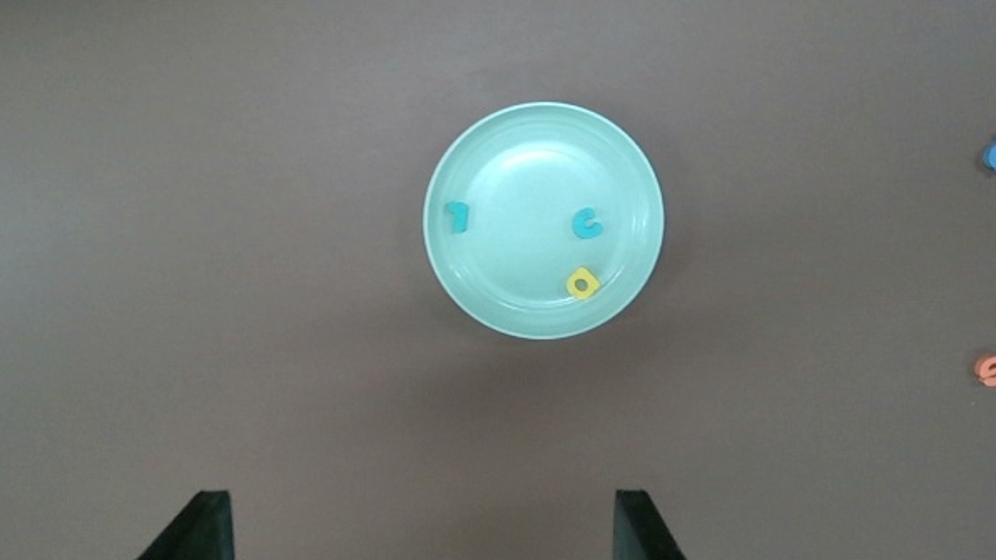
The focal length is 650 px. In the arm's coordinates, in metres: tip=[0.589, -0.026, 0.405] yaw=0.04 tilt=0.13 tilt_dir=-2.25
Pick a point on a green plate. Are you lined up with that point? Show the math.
Green plate: pixel (545, 219)
Where the gripper would land: (495, 244)
Error right in the image ≈ 0.043 m
Error up in the image ≈ 0.021 m
Image right, in the arm's axes = (cos(yaw), sin(yaw)) = (cos(0.04), sin(0.04)) = (0.999, 0.040)
Image up, in the arm's axes = (-sin(yaw), cos(yaw)) = (-0.040, 0.999)
Move = error right · image right + error up · image up = 0.043 · (0.999, 0.040) + 0.021 · (-0.040, 0.999) = (0.042, 0.023) m
New position = tip + move = (0.589, -0.026) + (0.042, 0.023) = (0.631, -0.003) m
Distance to move = √(0.042² + 0.023²) = 0.048 m
Lined up (within 0.02 m)? 0.048 ≥ 0.02, so no
